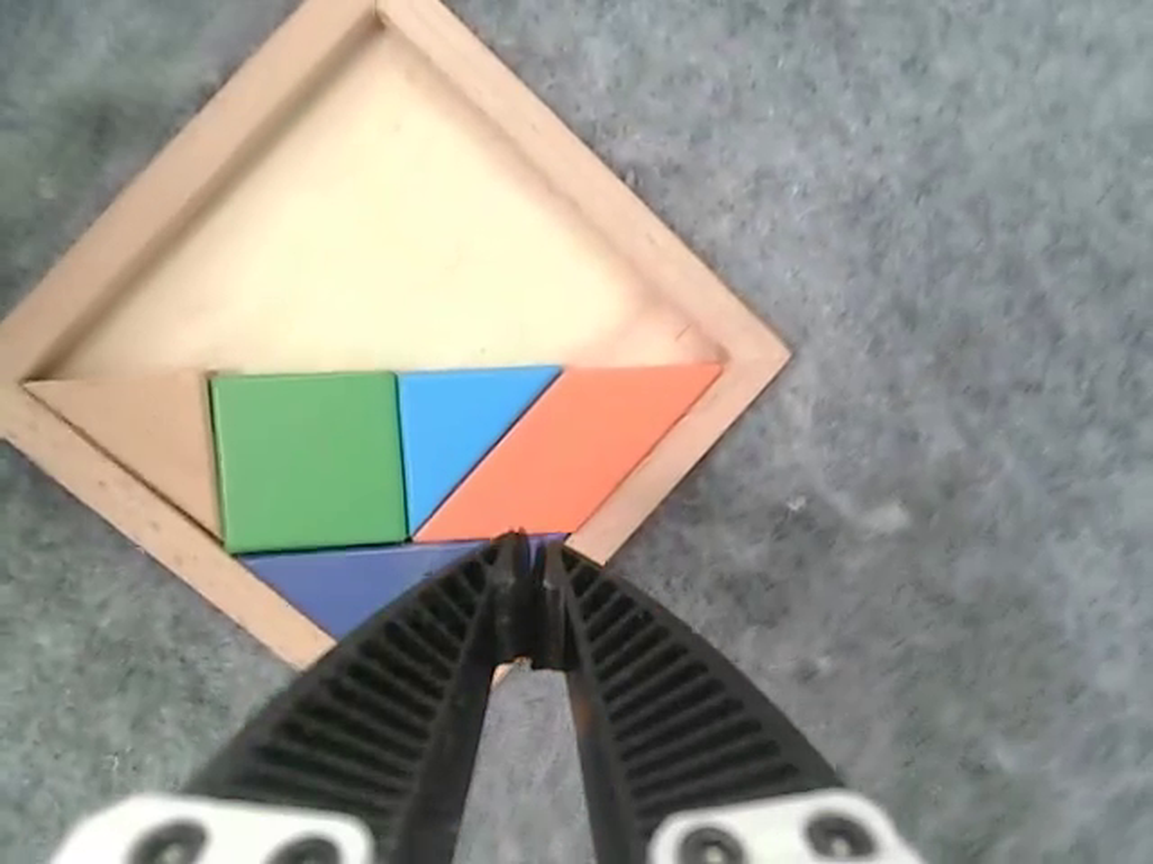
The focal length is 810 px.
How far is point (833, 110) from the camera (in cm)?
18.8
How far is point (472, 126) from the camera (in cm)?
17.5
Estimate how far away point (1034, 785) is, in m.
0.206
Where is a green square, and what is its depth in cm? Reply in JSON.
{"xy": [307, 441], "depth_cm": 17.0}
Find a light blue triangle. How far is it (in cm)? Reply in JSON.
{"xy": [458, 413], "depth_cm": 17.4}
